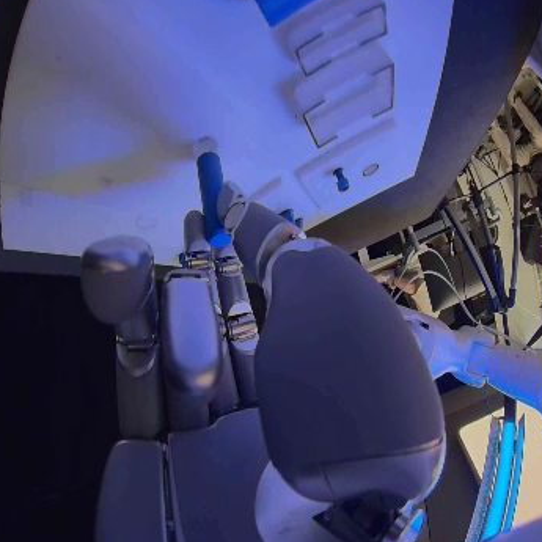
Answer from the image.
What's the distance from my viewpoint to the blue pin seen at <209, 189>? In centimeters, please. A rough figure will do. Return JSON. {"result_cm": 12}
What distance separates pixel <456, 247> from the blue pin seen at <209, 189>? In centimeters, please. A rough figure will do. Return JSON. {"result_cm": 166}
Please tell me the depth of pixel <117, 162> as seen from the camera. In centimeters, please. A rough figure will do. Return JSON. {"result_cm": 12}
